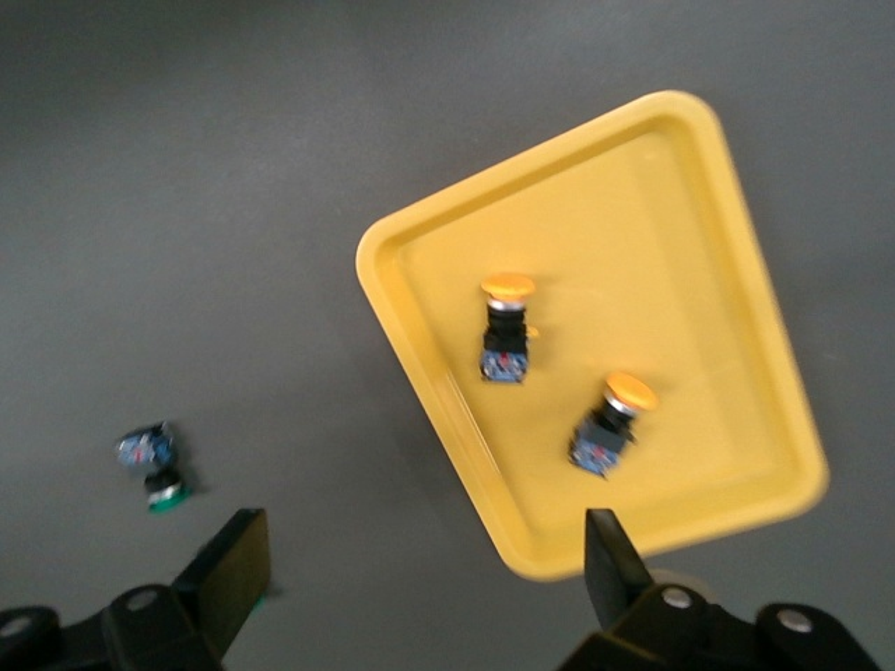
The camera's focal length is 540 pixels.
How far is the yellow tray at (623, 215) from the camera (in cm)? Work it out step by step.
Physical size ≈ 26.2 cm
Edges: (421, 401), (771, 288)
Size in the image = √((771 − 421)² + (401 − 288)²) = 368 px
Distance = focal length × physical size ÷ size in the image = 540 × 26.2 ÷ 368 = 38.4 cm
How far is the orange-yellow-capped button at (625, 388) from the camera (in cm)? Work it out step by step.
Physical size ≈ 4.0 cm
Edges: (607, 376), (654, 407)
Size in the image = √((654 − 607)² + (407 − 376)²) = 56 px
Distance = focal length × physical size ÷ size in the image = 540 × 4.0 ÷ 56 = 38.6 cm
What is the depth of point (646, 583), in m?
0.114
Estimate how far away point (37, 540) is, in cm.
58.9
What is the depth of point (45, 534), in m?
0.584
